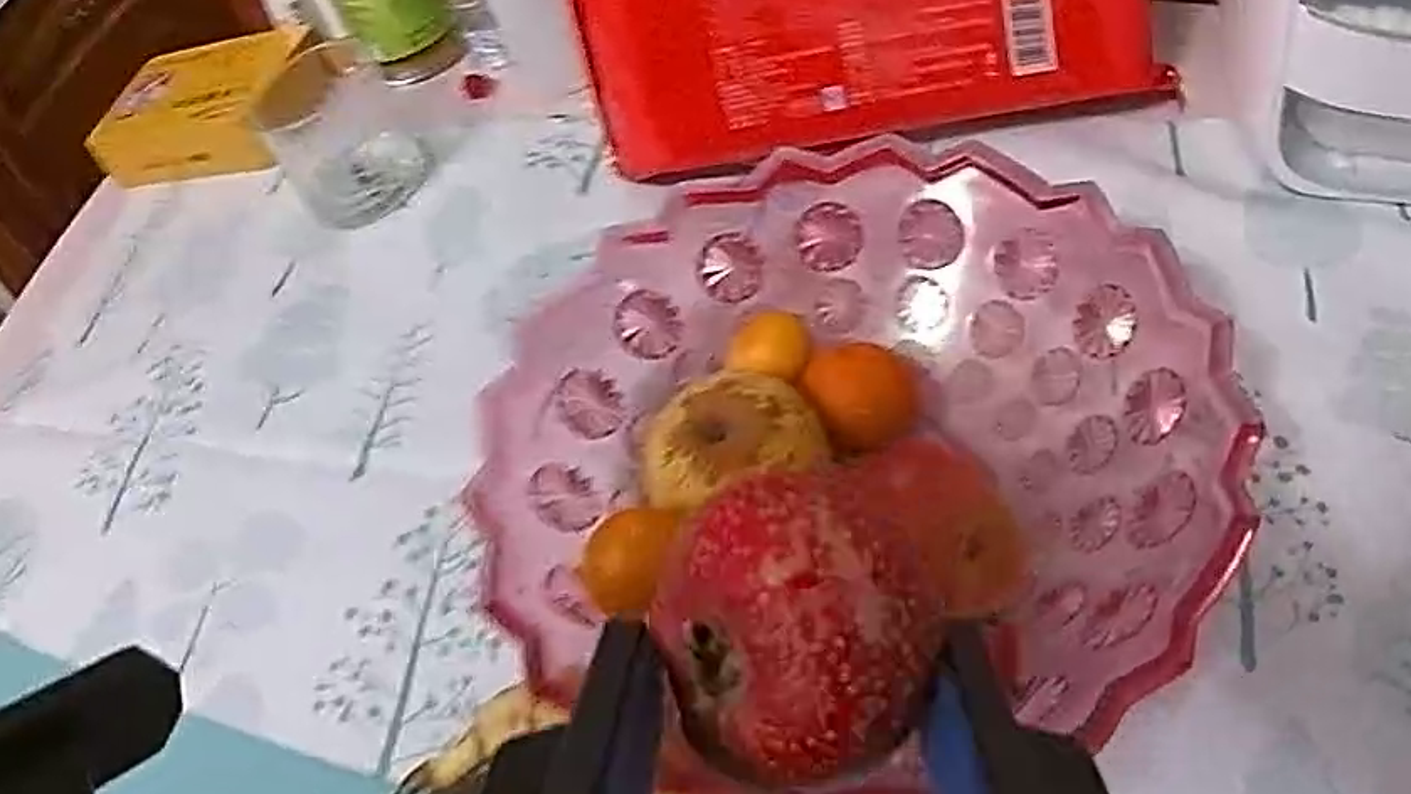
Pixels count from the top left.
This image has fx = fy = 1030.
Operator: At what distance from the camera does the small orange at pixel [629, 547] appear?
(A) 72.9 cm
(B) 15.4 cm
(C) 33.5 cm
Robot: (C) 33.5 cm
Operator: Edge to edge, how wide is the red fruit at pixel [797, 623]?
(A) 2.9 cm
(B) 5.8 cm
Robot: (A) 2.9 cm
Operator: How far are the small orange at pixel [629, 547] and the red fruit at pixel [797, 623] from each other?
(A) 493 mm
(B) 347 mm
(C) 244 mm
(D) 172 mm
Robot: (C) 244 mm
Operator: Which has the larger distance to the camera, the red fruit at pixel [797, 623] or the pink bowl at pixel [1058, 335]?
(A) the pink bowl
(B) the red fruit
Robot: (A) the pink bowl
